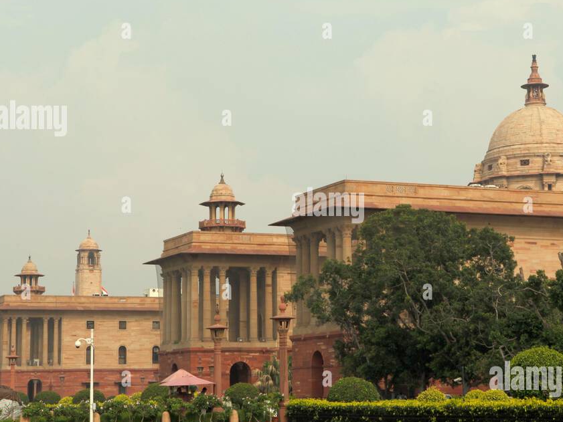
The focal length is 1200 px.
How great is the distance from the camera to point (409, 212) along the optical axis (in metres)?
57.8

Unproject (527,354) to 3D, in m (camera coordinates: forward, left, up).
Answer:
(39.68, -8.21, -4.78)

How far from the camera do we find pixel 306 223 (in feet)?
256

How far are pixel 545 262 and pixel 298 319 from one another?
16617 millimetres

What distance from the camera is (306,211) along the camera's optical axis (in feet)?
251

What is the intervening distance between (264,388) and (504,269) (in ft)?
79.5

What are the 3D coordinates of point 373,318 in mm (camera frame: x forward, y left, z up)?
(56558, -4366, -5095)

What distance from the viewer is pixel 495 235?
56699 millimetres

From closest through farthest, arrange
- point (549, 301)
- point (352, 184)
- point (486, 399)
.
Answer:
point (486, 399) < point (549, 301) < point (352, 184)

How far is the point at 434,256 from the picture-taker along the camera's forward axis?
55235mm

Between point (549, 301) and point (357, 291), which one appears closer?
point (549, 301)

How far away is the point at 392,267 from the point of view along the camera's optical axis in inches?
2137

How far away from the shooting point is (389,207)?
237ft

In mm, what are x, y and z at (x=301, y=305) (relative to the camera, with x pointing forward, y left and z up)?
(79767, -1335, -6279)

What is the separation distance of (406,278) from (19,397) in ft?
80.0

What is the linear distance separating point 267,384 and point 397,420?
3788cm

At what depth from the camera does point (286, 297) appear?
57.3 m

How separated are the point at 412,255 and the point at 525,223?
24.1 meters

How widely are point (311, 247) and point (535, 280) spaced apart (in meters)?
30.1

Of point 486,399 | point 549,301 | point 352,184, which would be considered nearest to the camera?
point 486,399

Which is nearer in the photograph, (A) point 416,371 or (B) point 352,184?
(A) point 416,371

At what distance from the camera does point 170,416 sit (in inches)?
1901

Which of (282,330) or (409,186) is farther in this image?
(409,186)
